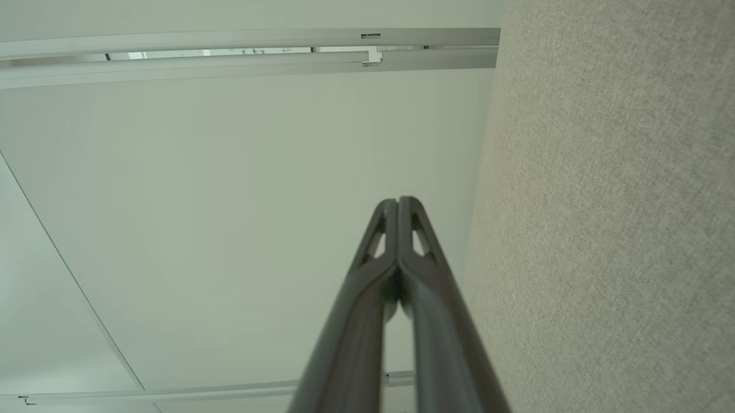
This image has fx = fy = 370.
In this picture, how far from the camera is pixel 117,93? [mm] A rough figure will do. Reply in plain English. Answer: The range from the camera to pixel 117,93 is 664 millimetres.
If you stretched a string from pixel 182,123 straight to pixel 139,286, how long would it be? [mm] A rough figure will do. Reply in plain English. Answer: Taking depth into account, pixel 182,123 and pixel 139,286 are 458 millimetres apart.
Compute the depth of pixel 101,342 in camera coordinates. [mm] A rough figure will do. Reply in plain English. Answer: The distance from the camera to pixel 101,342 is 1019 millimetres.
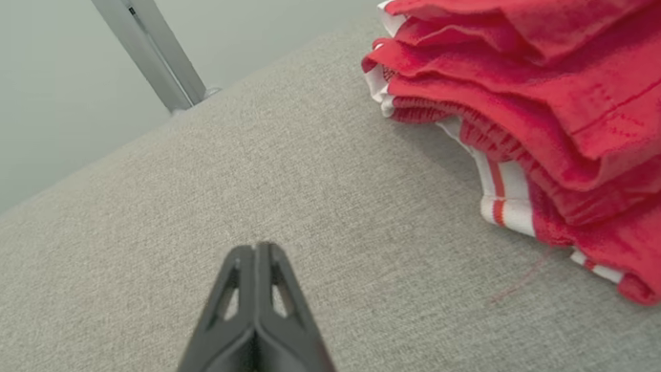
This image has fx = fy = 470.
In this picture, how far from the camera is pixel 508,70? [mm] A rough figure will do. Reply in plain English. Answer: The range from the camera to pixel 508,70 is 175 millimetres.
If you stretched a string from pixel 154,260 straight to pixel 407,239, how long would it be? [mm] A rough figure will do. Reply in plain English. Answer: Taking depth into account, pixel 154,260 and pixel 407,239 are 137 millimetres apart.
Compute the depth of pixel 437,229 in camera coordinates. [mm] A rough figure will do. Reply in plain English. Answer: The distance from the camera to pixel 437,229 is 206 millimetres.
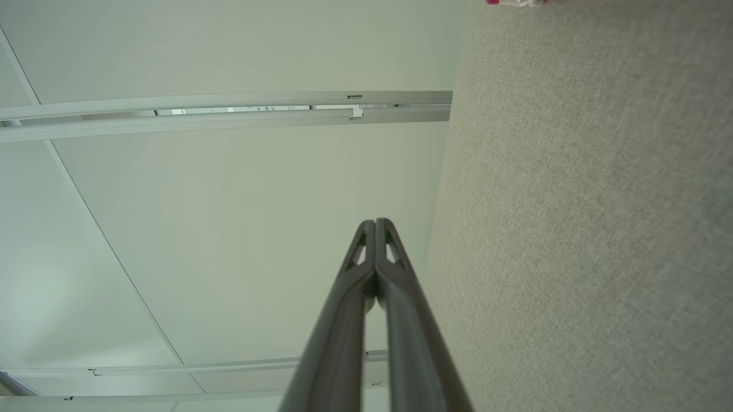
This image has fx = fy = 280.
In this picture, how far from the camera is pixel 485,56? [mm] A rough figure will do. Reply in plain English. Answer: The range from the camera to pixel 485,56 is 253 millimetres.
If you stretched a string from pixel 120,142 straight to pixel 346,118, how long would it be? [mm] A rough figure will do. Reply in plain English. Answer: Taking depth into account, pixel 120,142 and pixel 346,118 are 538 millimetres apart.
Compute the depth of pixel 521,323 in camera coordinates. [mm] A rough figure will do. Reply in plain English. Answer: The distance from the camera to pixel 521,323 is 209 millimetres.
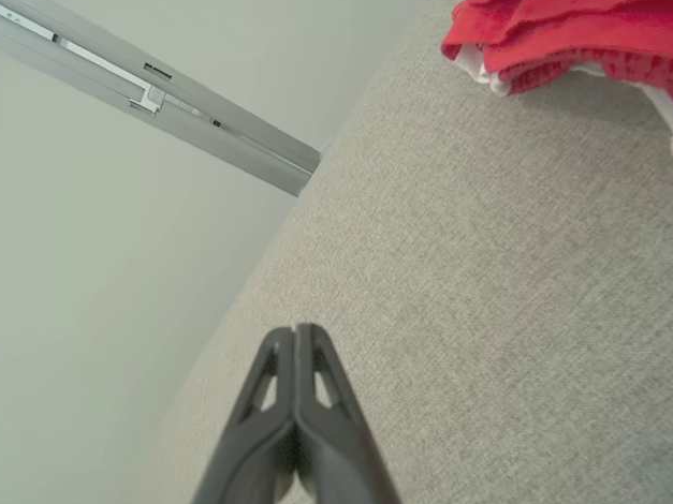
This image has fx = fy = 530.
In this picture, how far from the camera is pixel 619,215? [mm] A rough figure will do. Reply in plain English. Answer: The range from the camera to pixel 619,215 is 172 millimetres.
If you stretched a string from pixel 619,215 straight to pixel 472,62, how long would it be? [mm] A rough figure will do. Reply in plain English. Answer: Taking depth into account, pixel 619,215 and pixel 472,62 are 92 millimetres apart.
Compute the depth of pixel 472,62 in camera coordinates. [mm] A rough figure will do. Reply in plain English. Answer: The distance from the camera to pixel 472,62 is 229 millimetres.
